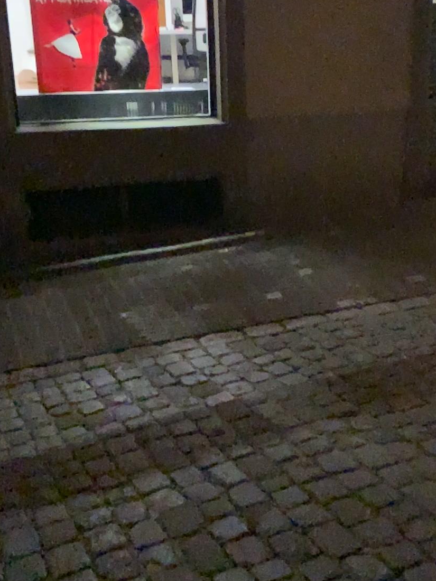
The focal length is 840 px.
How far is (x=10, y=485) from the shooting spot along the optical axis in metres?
3.12

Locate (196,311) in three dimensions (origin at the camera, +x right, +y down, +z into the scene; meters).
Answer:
(-0.12, 0.12, 4.92)

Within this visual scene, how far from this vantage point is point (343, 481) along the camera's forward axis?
286cm

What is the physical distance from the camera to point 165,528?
2.69 meters

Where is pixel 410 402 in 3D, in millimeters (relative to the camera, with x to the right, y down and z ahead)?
(802, 466, 3456)

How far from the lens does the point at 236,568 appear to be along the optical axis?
2430mm

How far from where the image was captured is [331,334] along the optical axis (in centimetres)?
436

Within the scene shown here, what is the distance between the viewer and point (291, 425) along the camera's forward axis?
3.35 metres

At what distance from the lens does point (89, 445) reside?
338 centimetres

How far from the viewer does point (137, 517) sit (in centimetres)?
278

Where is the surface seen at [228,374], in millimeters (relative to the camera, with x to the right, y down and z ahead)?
(50, 398, 3972)

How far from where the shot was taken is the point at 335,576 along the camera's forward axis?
2.33 m
